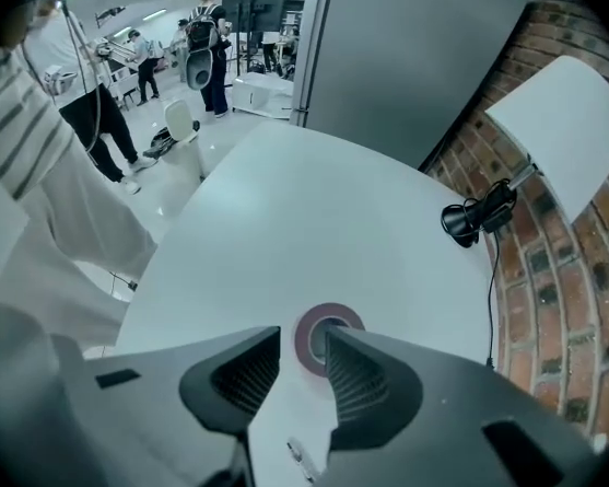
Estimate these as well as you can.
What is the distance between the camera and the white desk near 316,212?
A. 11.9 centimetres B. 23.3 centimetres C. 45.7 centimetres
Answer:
B
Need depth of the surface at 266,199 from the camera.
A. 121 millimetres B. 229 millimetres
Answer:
B
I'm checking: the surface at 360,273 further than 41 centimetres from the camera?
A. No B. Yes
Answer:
A
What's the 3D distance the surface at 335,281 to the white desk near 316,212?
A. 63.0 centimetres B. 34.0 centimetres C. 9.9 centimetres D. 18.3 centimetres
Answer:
C
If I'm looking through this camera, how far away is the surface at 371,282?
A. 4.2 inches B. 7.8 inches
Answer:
B
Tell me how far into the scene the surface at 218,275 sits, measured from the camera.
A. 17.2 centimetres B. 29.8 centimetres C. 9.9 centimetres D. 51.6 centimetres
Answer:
A
